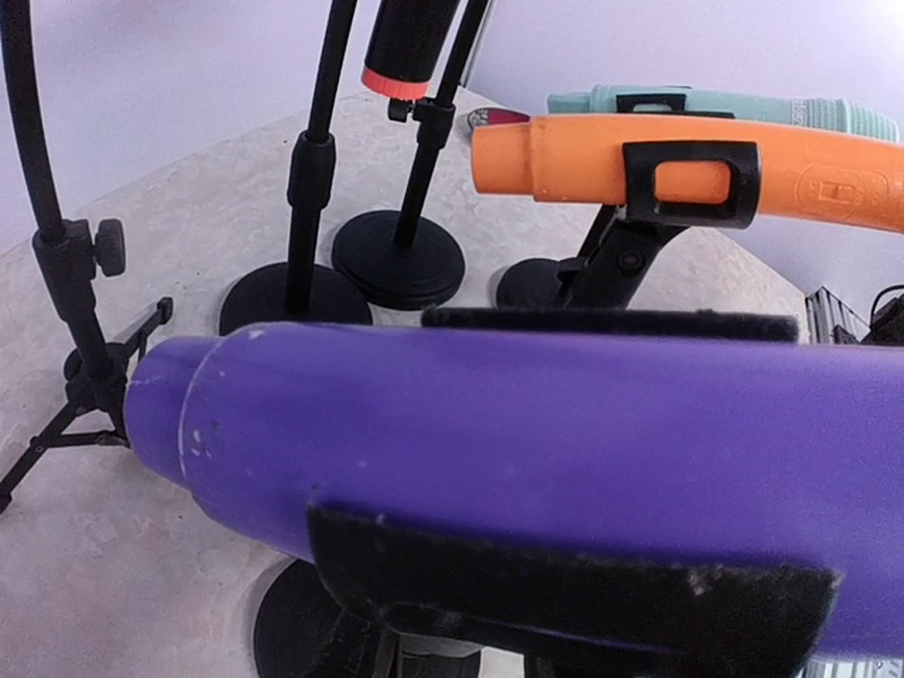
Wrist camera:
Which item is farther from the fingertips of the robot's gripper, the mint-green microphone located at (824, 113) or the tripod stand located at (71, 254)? The mint-green microphone.
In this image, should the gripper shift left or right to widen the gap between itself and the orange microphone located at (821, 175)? Left.
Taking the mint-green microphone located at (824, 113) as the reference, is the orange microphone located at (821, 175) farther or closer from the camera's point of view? Closer.
